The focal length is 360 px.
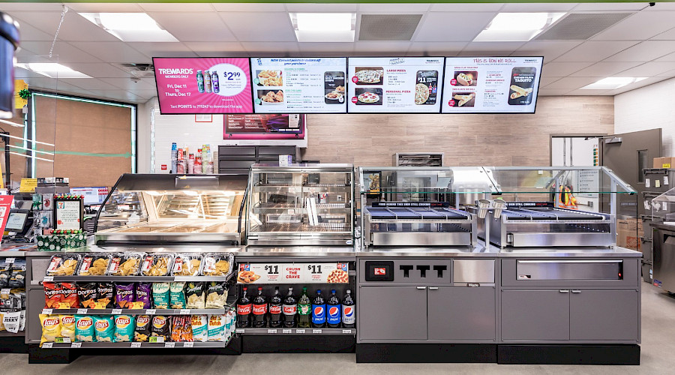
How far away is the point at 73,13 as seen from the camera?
3.32 m

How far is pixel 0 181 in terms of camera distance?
2.07 metres

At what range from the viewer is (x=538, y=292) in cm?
287

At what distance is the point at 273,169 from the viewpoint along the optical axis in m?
3.13

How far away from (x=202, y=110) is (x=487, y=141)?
461 centimetres

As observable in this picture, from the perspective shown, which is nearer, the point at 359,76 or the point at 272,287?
the point at 272,287

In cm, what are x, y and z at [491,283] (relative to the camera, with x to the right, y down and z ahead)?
(125, 77, 287)

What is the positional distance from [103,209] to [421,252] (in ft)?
9.28

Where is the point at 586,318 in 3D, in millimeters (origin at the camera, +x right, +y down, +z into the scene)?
(1992, 1049, 2850)

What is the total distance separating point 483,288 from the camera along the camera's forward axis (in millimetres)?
2877

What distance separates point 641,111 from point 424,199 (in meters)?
4.98

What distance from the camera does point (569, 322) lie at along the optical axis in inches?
112

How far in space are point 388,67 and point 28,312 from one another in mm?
4074

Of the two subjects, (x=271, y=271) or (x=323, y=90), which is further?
(x=323, y=90)

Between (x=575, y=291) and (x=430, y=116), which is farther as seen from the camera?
(x=430, y=116)

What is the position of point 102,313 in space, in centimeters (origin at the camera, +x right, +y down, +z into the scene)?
(-180, 96, 271)

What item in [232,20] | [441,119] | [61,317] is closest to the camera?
[61,317]

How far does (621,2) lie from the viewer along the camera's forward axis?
2945mm

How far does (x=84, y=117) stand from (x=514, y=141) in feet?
24.4

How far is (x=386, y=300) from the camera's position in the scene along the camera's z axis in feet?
9.50

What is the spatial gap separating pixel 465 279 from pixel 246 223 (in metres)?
1.90

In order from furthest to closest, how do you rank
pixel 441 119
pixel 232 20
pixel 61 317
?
pixel 441 119 > pixel 232 20 > pixel 61 317

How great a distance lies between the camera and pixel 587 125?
6289 mm
